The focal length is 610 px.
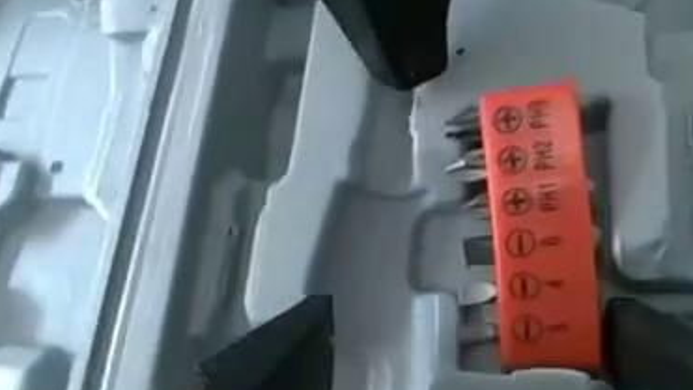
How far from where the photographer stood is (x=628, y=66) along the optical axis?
0.370 feet

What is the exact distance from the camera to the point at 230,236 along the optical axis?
0.454ft

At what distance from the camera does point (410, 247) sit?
0.401ft

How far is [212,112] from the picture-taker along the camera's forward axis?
14.0 cm

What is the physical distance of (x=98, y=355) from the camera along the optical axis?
0.127 m

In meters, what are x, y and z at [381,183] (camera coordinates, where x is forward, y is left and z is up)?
(0.128, -0.008, 0.002)

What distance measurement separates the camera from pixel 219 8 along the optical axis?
0.149 meters

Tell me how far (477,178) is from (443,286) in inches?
0.88

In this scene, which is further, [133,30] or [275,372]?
[133,30]

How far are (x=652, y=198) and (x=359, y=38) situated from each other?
6.0 centimetres

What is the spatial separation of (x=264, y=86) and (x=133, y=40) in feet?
0.166

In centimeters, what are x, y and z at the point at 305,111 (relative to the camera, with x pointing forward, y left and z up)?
(13.7, 0.9, 1.8)

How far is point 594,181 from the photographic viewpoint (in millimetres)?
108

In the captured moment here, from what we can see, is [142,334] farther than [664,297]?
Yes

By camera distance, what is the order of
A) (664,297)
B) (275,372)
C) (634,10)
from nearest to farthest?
(275,372), (664,297), (634,10)

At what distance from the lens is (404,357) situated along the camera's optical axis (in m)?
0.114

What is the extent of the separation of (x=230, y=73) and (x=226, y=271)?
4.6cm
